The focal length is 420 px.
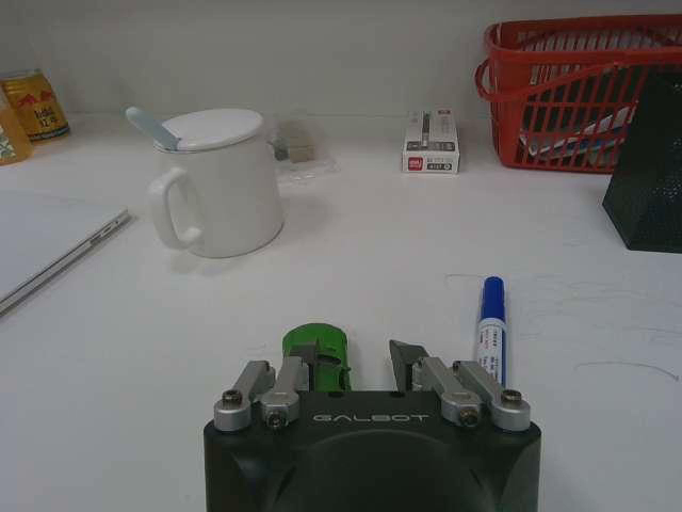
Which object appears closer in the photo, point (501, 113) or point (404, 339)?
point (404, 339)

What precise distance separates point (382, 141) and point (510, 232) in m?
0.234

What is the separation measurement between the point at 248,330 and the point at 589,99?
35.0 cm

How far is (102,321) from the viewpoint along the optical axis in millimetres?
287

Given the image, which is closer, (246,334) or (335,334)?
(335,334)

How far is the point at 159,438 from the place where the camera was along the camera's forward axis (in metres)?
0.214

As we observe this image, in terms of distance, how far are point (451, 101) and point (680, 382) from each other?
44.4 cm

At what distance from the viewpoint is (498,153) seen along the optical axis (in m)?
0.446

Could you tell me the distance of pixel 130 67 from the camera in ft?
2.150

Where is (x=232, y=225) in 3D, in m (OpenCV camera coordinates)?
(-0.080, -0.026, 0.323)

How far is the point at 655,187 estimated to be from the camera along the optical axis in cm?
28.1

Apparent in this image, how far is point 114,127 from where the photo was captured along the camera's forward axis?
64.2 cm

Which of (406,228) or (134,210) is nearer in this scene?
(406,228)

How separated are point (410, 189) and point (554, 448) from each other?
0.271 metres

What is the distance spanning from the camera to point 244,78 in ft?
2.033

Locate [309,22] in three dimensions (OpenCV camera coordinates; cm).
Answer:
(-3.6, -31.4, 55.0)

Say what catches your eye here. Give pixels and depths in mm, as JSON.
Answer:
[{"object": "silver laptop", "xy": [43, 240], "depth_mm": 359}, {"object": "red basket", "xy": [575, 90], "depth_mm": 360}, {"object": "white mug", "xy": [218, 181], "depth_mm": 302}, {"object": "blue pen", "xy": [490, 325], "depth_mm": 242}]

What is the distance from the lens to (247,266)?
328 mm
